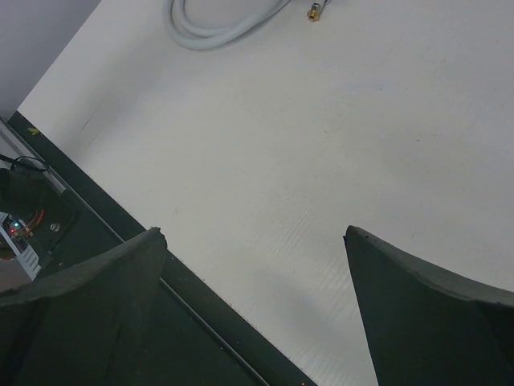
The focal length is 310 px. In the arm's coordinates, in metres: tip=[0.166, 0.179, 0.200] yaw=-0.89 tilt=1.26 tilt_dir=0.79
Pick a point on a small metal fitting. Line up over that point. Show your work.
Small metal fitting: pixel (315, 12)
Where the gripper would land: (321, 275)
Error right in the picture ≈ 0.020 m
Error up in the picture ≈ 0.338 m
Picture right, in the arm's axes = (cos(yaw), sin(yaw)) = (cos(-0.89), sin(-0.89)) = (0.629, -0.777)
Picture up, in the arm's axes = (-sin(yaw), cos(yaw)) = (0.777, 0.629)
Move = error right × picture right + error up × picture up = 0.020 × (0.629, -0.777) + 0.338 × (0.777, 0.629) = (0.275, 0.197) m
New position = tip + move = (0.166, 0.179) + (0.275, 0.197) = (0.441, 0.376) m
Distance to move = √(0.275² + 0.197²) = 0.338 m
Lined up already (within 0.02 m)? 0.338 ≥ 0.02, so no
